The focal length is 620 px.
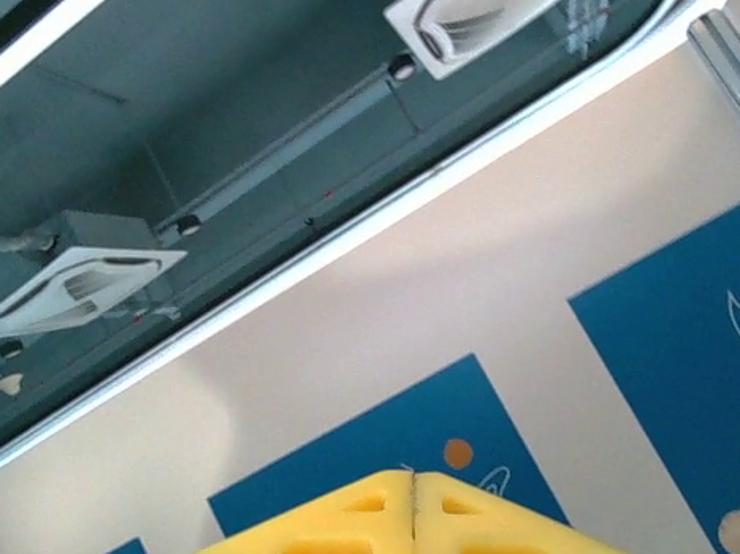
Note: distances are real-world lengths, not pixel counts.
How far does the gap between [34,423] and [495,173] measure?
14.125 feet

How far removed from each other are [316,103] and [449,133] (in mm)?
958

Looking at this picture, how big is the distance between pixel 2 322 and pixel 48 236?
0.596 metres

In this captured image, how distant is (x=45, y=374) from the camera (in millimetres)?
4096

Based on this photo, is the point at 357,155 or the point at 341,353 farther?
the point at 357,155

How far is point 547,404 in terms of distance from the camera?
70.2 cm

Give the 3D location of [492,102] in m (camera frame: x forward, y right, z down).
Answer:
(3.919, 0.778, -1.112)

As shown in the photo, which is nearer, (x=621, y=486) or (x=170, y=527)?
(x=621, y=486)

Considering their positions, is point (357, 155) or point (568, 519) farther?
point (357, 155)

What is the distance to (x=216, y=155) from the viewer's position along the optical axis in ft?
11.581

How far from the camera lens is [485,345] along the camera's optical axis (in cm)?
72.6

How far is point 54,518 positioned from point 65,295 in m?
2.707

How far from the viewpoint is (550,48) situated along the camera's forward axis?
3830 mm

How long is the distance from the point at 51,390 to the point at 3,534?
11.479ft

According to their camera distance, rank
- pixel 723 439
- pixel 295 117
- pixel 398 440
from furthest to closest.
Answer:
pixel 295 117 → pixel 398 440 → pixel 723 439

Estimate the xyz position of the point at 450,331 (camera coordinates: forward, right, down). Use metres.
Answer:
(0.740, 0.097, 0.065)

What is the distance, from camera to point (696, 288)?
65.4 centimetres

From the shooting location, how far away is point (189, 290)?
4.173 m

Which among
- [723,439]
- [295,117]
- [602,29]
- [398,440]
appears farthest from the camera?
[602,29]

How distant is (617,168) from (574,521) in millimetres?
403

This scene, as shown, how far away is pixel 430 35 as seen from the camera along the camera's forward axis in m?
2.903

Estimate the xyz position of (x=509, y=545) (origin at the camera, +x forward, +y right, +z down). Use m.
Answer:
(0.070, 0.016, 0.031)

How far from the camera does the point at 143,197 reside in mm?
3656
